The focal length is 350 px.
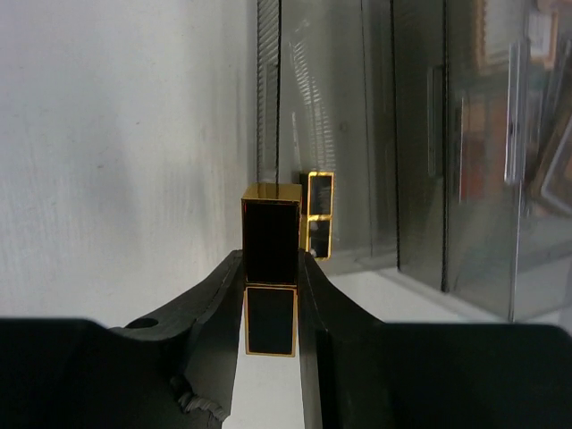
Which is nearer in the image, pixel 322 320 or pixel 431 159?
pixel 322 320

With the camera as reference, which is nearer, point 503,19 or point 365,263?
point 503,19

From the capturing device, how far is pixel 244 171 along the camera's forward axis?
286mm

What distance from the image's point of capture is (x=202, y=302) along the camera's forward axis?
9.0 centimetres

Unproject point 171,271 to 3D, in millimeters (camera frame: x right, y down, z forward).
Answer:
(-91, 41, 277)

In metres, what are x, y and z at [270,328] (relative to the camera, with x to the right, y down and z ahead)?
(-0.006, 0.043, 0.138)

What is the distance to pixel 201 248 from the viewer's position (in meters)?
0.283

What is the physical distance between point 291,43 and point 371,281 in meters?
0.233

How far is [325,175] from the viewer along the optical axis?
0.277 m

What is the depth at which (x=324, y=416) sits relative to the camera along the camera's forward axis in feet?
0.219

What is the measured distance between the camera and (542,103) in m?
0.225

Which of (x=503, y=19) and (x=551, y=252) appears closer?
(x=503, y=19)

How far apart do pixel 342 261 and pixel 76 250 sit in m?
0.223

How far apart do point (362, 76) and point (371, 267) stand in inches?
7.13

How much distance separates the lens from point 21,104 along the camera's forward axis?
22.3cm

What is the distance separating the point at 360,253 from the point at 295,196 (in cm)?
22.9

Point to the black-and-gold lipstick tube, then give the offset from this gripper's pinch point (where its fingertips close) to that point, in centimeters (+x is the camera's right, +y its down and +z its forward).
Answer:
(271,223), offset (0.1, -1.5, -2.6)

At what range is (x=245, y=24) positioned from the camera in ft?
0.873
